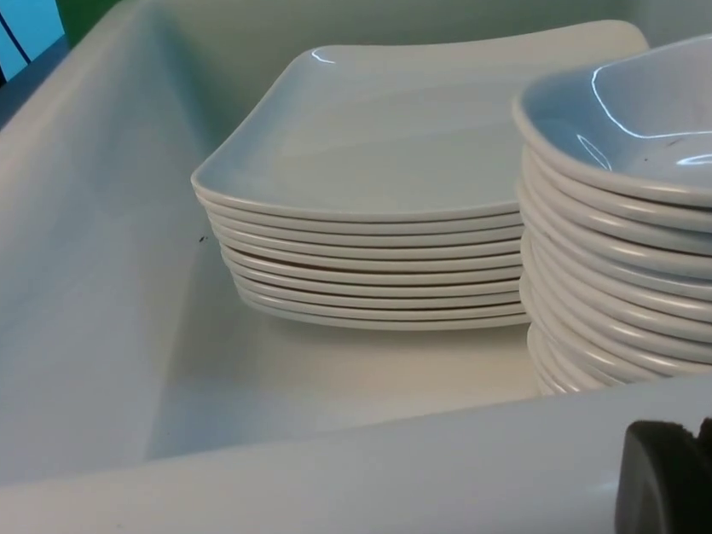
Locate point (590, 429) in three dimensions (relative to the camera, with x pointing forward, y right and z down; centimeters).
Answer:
(13.3, 4.1, 2.8)

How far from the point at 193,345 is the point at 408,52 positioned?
254 mm

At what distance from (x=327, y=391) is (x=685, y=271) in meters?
0.22

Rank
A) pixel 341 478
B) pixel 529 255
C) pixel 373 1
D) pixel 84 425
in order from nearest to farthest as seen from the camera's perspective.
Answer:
pixel 341 478
pixel 529 255
pixel 84 425
pixel 373 1

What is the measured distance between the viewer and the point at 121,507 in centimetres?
13.6

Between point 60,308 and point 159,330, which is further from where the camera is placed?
point 159,330

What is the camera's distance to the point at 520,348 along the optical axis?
0.38m

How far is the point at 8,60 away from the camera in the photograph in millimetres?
1322

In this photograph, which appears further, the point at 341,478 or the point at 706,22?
the point at 706,22

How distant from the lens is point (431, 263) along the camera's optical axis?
354 mm

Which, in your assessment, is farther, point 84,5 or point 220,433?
point 84,5

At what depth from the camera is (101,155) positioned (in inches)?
15.98

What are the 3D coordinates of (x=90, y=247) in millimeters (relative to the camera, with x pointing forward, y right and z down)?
(368, -124, -9)

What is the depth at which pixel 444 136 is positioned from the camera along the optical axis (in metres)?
0.43

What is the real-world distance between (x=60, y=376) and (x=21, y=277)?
42 mm

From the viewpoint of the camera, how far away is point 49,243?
33.3cm

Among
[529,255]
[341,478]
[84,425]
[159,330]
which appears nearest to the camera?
[341,478]

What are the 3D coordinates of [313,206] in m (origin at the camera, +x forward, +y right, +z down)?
(0.382, -0.021, -0.030)

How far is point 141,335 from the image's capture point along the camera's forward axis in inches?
15.40

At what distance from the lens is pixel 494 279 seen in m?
0.35

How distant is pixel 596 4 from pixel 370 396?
0.35 metres

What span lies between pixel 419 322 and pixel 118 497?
25.0cm

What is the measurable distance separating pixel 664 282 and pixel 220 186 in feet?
0.87
